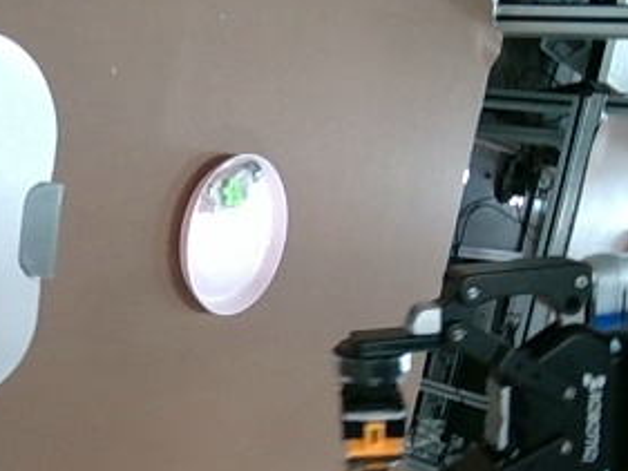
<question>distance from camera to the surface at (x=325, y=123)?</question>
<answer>around 113.9 centimeters</answer>
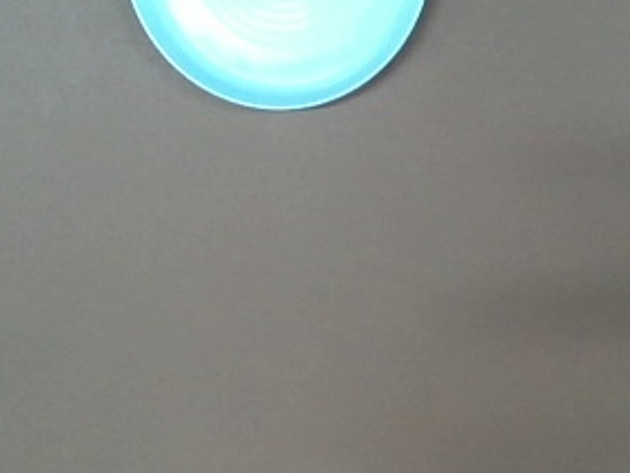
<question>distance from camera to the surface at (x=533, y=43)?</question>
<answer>around 52.8 centimeters</answer>
